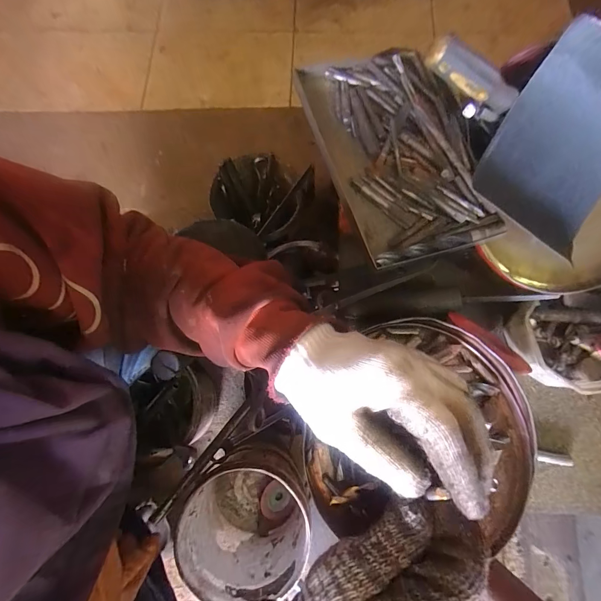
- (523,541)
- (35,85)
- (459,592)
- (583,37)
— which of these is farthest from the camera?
(35,85)

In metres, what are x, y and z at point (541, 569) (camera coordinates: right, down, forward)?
(0.427, 0.477, 0.555)

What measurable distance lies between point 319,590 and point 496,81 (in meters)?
0.466

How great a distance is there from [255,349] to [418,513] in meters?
0.153

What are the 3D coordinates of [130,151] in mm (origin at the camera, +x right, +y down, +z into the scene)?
(-435, -383, 837)

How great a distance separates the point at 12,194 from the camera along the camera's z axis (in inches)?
8.18

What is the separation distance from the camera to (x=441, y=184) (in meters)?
0.343

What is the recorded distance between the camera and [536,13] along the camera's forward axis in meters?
0.844

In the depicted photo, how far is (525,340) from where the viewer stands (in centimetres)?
35.3

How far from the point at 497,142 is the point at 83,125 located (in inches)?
35.69

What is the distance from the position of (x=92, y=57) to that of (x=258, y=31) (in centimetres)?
41.5

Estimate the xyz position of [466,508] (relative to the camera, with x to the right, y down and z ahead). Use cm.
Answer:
(9.7, 12.1, 18.4)

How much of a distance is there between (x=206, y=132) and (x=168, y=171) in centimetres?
14.8

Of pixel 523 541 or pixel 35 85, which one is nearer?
pixel 523 541

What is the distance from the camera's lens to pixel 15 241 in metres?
0.201

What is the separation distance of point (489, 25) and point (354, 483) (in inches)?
46.87

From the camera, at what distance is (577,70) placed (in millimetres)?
313

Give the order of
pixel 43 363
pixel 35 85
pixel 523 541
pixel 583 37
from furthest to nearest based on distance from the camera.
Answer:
pixel 35 85 > pixel 523 541 > pixel 583 37 > pixel 43 363

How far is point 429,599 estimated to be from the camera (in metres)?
0.179

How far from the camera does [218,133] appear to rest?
83.9cm

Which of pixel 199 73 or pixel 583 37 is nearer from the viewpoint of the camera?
pixel 583 37

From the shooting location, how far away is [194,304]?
0.267 metres

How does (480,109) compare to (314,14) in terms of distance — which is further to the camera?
(314,14)
